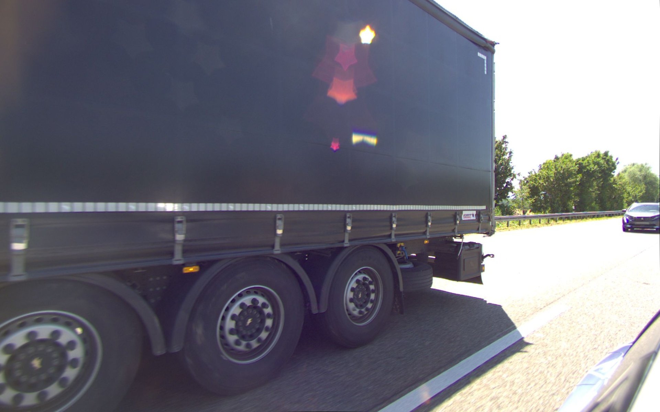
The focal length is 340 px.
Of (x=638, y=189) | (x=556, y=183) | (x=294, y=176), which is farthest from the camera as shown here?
(x=638, y=189)

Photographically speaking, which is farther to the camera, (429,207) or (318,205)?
(429,207)

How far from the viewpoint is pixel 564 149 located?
4707cm

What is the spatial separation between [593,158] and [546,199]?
41.6ft

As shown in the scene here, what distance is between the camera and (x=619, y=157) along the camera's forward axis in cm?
5365

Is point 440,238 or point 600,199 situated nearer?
point 440,238

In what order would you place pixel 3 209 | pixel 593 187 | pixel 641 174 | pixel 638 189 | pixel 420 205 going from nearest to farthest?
1. pixel 3 209
2. pixel 420 205
3. pixel 593 187
4. pixel 638 189
5. pixel 641 174

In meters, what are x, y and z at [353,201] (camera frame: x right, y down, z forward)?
(0.27, 0.00, 3.26)

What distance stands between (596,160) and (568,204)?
28.5 feet

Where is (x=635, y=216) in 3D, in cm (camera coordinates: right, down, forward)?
(1720, 77, 1892)

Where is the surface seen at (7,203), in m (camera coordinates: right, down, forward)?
(-1.58, 0.01, 1.69)

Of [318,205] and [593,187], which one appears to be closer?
[318,205]

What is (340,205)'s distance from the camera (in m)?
3.09

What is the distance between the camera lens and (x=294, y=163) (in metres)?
2.87

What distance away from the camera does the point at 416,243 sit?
16.1 ft

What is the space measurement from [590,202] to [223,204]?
186 feet

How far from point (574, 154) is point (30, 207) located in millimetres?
53272

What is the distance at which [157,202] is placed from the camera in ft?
6.79

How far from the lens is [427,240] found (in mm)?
5180

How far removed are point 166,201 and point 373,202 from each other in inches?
76.5

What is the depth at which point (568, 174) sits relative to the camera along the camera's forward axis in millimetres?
40052

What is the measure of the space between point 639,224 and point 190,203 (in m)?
24.5

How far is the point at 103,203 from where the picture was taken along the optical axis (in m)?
1.90
